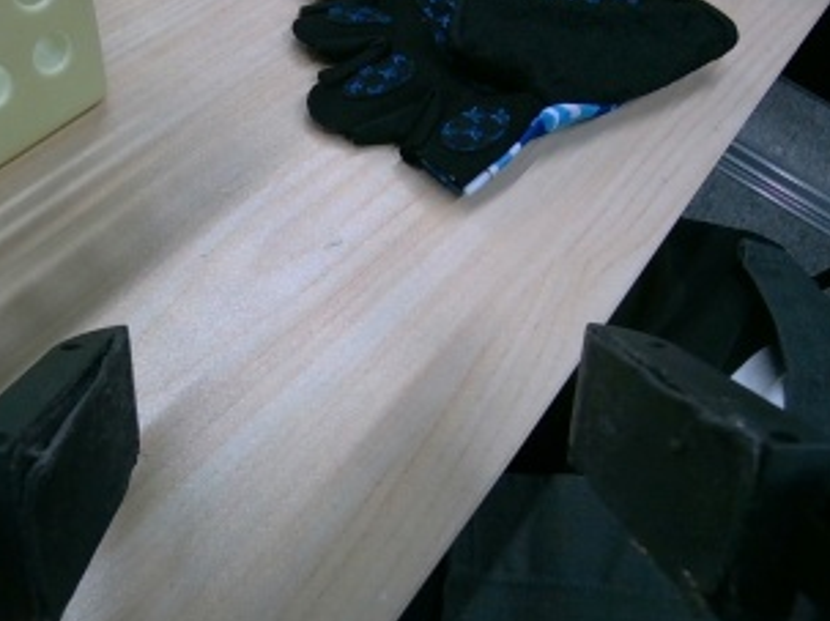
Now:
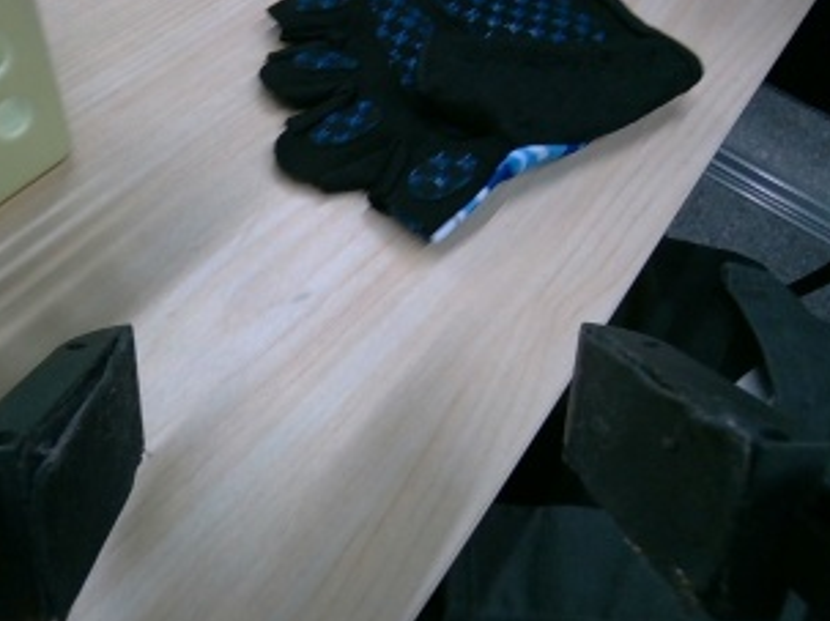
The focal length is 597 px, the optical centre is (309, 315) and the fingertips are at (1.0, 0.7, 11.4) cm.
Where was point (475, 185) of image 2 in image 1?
[508, 139]
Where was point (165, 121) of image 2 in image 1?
[199, 70]
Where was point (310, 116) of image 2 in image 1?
[343, 69]
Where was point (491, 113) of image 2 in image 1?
[526, 70]
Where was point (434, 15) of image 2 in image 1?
out of view
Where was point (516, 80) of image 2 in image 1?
[550, 39]
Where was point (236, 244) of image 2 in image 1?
[271, 191]
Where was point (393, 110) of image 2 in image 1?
[426, 65]
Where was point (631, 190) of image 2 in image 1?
[662, 152]
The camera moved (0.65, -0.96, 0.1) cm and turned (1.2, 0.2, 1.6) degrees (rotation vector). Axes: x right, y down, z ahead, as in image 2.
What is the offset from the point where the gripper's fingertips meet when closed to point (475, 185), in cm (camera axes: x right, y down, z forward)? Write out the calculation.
Same point in image 1: (508, 139)
Lens distortion: small
Corrected for the turn = (508, 139) rotated by (-1.2, -0.2, -1.6) degrees = (500, 147)
Disparity in y = 147 - 185 = -38 px
Pixels from centre = 147 - 315 = -168 px
Depth = (focal length * move down - pixels from centre * move ahead) / disparity = (597 * (-0.96) - (-168) * 0.1) / (-38) = (-573.12 - (-16.8)) / (-38) = -556.32 / (-38) = 14.6 cm
Right of the camera = (x - centre x) * depth / focal length = (475 - 309) * 14.6 / 597 = 4.1 cm
Down from the camera = (y - centre y) * depth / focal length = (185 - 315) * 14.6 / 597 = -3.2 cm
From the fingertips = (right, down, depth) - fingertips = (4.1, -3.2, 14.6) - (1.0, 0.7, 11.4) = (3.1, -3.9, 3.2) cm
Would the fingertips close on that exact spot? no
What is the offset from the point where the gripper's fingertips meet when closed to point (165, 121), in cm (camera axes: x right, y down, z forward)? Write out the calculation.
Same point in image 1: (199, 70)
Lens distortion: small
Corrected for the turn = (199, 70) rotated by (-1.2, -0.2, -1.6) degrees = (191, 87)
Disparity in y = 87 - 121 = -34 px
Pixels from centre = 87 - 315 = -228 px
Depth = (focal length * move down - pixels from centre * move ahead) / disparity = (597 * (-0.96) - (-228) * 0.1) / (-34) = (-573.12 - (-22.8)) / (-34) = -550.32 / (-34) = 16.2 cm
Right of the camera = (x - centre x) * depth / focal length = (165 - 309) * 16.2 / 597 = -3.9 cm
Down from the camera = (y - centre y) * depth / focal length = (121 - 315) * 16.2 / 597 = -5.3 cm
From the fingertips = (right, down, depth) - fingertips = (-3.9, -5.3, 16.2) - (1.0, 0.7, 11.4) = (-4.9, -6.0, 4.8) cm
Would the fingertips close on that exact spot? no
